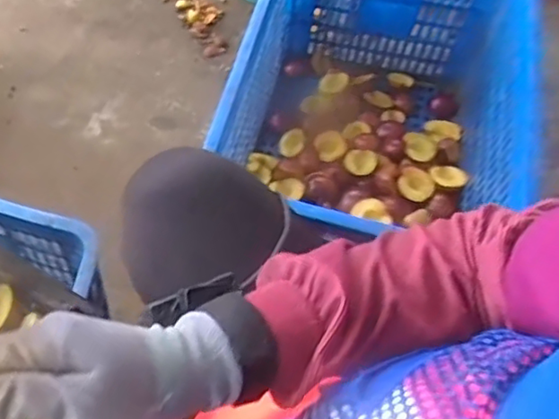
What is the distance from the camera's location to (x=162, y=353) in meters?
0.30

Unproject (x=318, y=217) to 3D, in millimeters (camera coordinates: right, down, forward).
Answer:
(39, 7, 689)

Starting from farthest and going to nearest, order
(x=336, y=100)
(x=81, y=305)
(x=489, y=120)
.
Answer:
(x=336, y=100)
(x=489, y=120)
(x=81, y=305)

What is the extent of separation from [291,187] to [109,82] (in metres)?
0.44

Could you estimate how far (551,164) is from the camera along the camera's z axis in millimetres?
1145

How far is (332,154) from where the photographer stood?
1054mm

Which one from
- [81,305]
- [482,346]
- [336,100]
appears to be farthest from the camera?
[336,100]

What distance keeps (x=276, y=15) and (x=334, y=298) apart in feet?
2.83

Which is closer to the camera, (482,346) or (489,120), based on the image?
(482,346)

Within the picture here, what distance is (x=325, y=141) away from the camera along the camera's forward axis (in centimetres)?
106.9

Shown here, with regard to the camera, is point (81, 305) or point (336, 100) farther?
point (336, 100)

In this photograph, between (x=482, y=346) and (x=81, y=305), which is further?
(x=81, y=305)

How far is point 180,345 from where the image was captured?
0.32 m

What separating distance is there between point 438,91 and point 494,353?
36.47 inches

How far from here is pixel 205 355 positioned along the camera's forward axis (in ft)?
1.05

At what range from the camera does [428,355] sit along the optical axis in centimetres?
33.9

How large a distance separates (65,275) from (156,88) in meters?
0.54

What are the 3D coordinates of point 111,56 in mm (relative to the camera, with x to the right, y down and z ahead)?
(-351, -322, 1198)

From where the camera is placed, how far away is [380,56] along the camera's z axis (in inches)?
46.13

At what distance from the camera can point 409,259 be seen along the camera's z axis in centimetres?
38.0

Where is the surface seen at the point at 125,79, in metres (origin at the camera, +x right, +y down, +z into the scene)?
(-0.312, -0.264, 1.164)

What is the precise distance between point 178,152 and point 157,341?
282 mm

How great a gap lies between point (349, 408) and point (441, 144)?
0.79 meters
